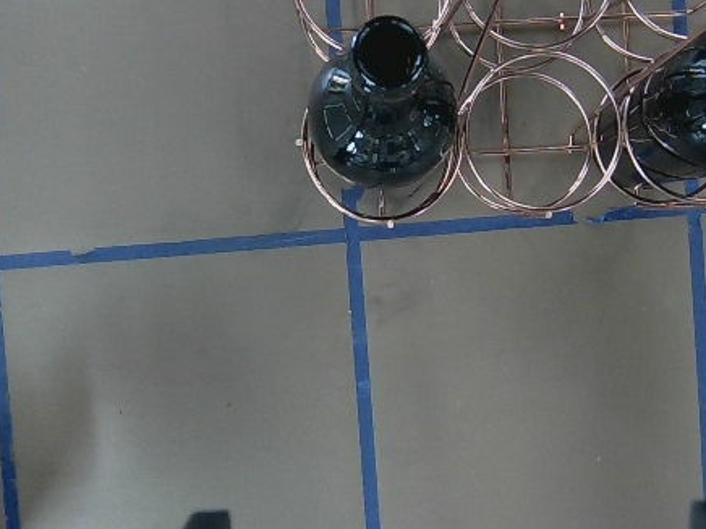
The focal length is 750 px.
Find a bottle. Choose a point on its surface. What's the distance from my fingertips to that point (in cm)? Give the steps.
Where the fingertips would meet: at (457, 522), depth ≈ 16.0 cm
Bottle: at (384, 104), depth ≈ 28.4 cm
Ahead = object depth - fingertip depth = 28.4 - 16.0 = 12.4 cm
Right of the fingertips ≈ -1.9 cm
Down from the fingertips ≈ -11.2 cm
Total distance = √(ahead² + right² + down²) = √(12.4² + (-1.9)² + (-11.2)²) = 16.8 cm
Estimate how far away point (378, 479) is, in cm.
51.6
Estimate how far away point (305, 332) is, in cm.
51.2
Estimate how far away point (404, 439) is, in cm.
51.6
